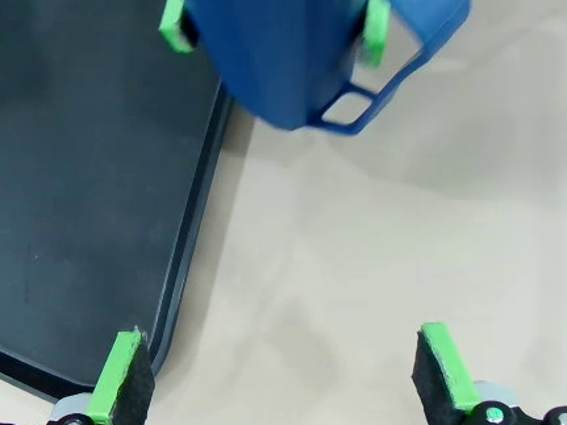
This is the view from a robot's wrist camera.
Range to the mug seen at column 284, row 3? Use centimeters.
12 centimeters
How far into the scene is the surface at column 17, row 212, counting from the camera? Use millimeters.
289 millimeters
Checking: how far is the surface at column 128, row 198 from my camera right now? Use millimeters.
282 millimeters
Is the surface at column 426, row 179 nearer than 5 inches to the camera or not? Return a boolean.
False
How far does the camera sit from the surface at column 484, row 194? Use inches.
10 inches
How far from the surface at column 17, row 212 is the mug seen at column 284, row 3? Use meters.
0.25 meters
